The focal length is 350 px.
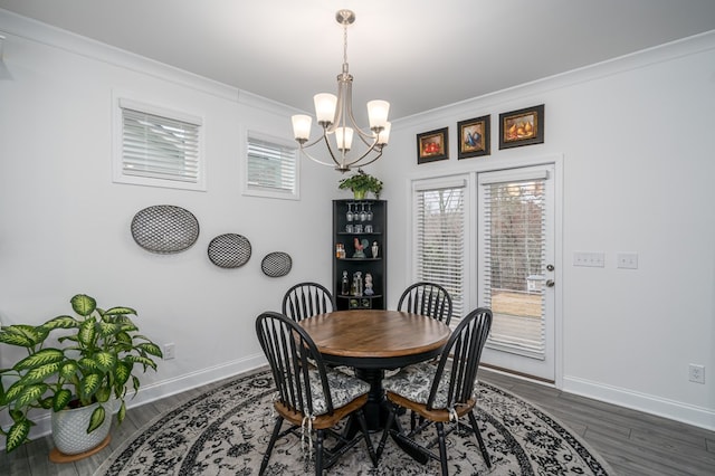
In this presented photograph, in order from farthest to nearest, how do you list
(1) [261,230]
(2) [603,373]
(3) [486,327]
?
(1) [261,230] > (2) [603,373] > (3) [486,327]

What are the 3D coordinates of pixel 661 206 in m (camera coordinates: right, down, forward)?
(2.28, -0.24, 2.65)

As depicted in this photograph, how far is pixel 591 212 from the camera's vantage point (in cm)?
297

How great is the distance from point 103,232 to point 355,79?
2365mm

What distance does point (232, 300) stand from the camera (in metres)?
3.43

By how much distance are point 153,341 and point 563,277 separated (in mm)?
3537

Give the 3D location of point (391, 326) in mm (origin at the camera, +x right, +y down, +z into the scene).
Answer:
(232, 605, 2414)

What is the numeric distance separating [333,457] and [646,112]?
328 centimetres

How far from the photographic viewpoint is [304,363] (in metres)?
1.73

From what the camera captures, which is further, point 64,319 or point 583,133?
point 583,133

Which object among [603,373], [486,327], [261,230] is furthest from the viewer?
[261,230]

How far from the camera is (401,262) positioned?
426 cm

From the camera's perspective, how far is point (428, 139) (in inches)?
158

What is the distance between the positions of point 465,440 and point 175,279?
2.56 m

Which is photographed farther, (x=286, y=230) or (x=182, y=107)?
(x=286, y=230)

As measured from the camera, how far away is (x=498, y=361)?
357cm

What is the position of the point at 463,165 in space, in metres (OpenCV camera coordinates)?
(1.12, -0.76, 3.75)

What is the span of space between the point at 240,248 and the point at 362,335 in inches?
69.9

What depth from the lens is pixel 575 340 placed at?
3.07 m

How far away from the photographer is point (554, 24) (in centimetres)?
231

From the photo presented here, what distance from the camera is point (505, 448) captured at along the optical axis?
2213mm

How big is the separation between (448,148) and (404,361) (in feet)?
8.67

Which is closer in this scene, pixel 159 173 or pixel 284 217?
pixel 159 173
